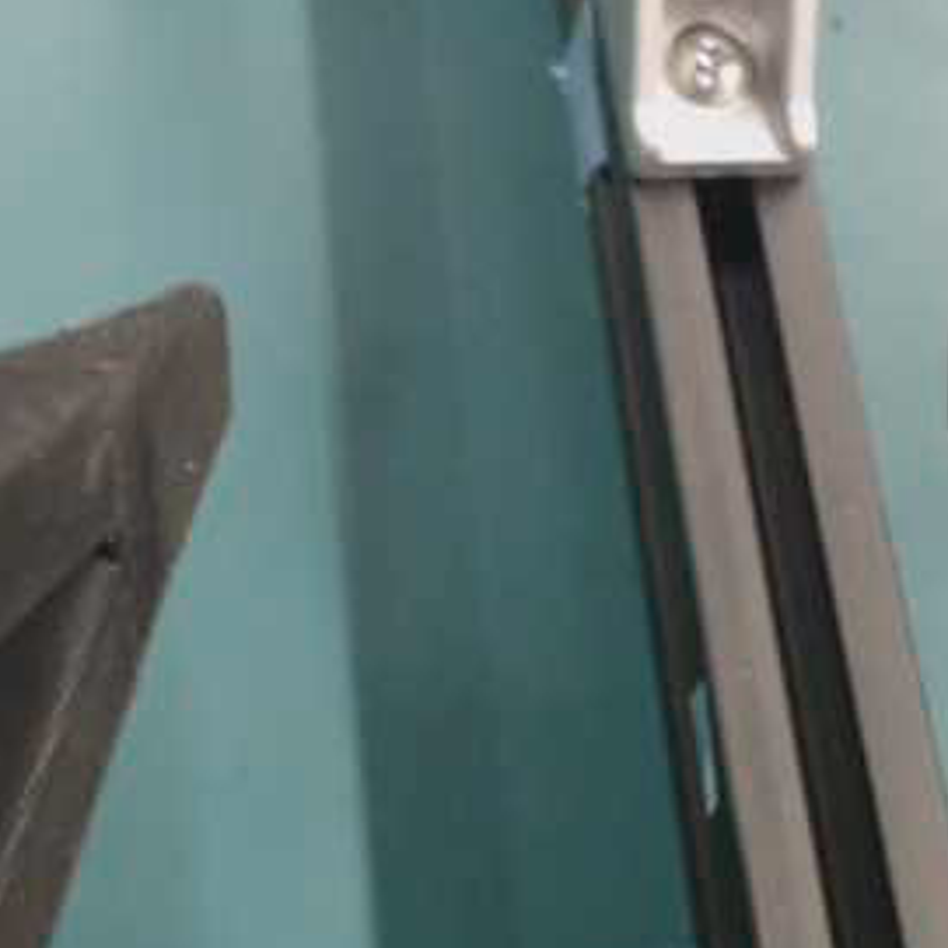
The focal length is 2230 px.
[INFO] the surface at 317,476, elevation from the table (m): 0.000
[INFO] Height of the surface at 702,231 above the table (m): 0.033
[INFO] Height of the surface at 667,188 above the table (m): 0.035
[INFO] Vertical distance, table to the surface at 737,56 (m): 0.039
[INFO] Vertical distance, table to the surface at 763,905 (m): 0.037
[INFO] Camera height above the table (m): 0.216
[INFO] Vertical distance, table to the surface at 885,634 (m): 0.039
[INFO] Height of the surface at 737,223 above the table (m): 0.033
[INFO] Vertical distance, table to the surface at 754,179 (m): 0.035
